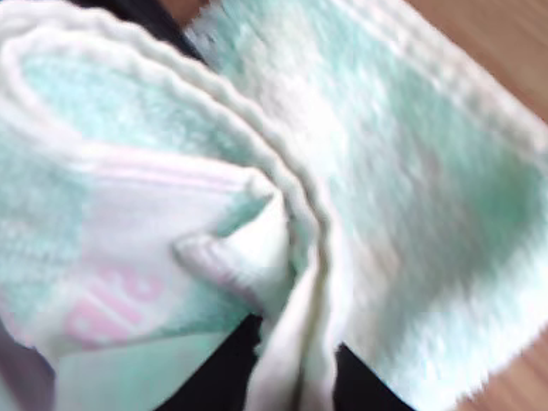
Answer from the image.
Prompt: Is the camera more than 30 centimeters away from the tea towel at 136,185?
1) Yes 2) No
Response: 2

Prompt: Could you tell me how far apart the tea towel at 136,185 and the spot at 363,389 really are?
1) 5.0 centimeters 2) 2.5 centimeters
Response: 1

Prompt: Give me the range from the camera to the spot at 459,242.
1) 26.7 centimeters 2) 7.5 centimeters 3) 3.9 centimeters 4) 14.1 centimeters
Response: 4

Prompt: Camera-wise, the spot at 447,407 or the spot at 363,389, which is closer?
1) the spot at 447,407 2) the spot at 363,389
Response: 2

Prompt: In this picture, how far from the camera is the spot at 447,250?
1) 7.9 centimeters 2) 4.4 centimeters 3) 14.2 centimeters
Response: 3

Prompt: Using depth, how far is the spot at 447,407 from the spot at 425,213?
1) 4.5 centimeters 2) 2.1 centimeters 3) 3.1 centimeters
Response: 1

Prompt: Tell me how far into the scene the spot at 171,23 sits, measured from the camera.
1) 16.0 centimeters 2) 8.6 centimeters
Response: 1

